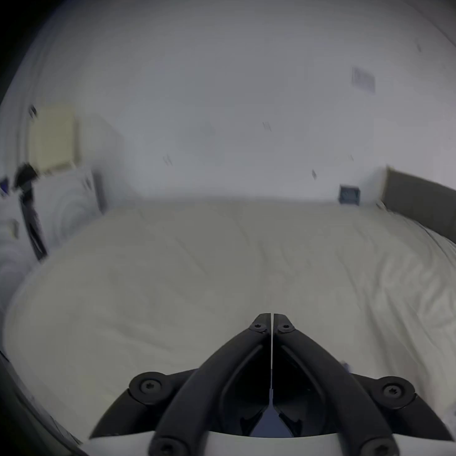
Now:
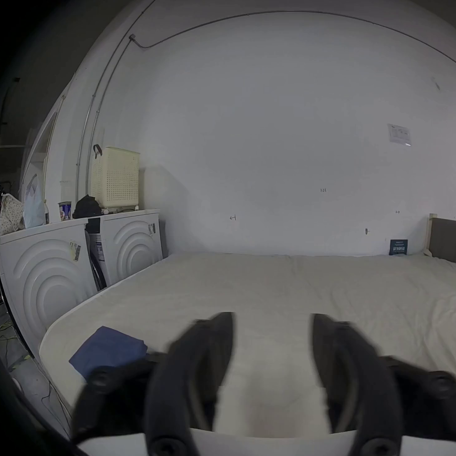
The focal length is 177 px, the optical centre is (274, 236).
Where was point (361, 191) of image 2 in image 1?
[311, 132]
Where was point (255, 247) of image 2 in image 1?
[192, 191]
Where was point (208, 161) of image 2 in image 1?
[143, 102]
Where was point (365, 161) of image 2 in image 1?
[319, 101]
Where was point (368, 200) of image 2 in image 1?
[319, 142]
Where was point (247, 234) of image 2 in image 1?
[183, 177]
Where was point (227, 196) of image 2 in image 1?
[161, 138]
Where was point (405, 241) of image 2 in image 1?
[357, 190]
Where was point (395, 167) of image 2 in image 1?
[353, 112]
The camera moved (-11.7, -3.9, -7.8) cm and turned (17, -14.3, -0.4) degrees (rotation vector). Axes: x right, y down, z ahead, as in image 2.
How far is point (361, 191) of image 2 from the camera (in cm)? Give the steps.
Match in image 1: (311, 132)
Lens distortion: too large to triangulate
Estimated depth ~ 114.2 cm
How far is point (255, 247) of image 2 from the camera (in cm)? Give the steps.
Match in image 1: (192, 191)
Lens distortion: too large to triangulate
Estimated depth ~ 127.2 cm
